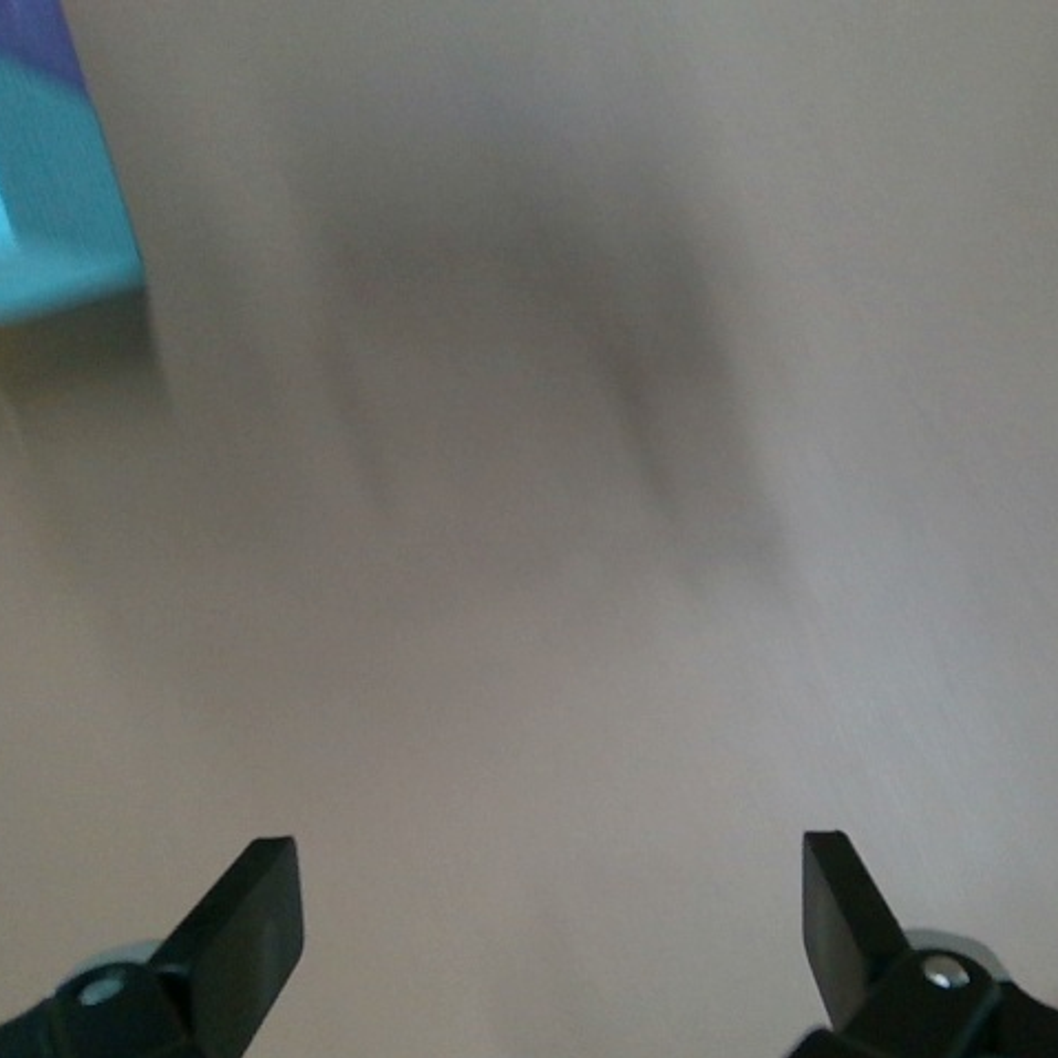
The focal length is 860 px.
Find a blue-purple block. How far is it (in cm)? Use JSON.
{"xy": [14, 221], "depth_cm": 25.1}
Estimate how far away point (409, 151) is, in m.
0.289
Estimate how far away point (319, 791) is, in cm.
32.6
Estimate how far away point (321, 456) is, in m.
0.307
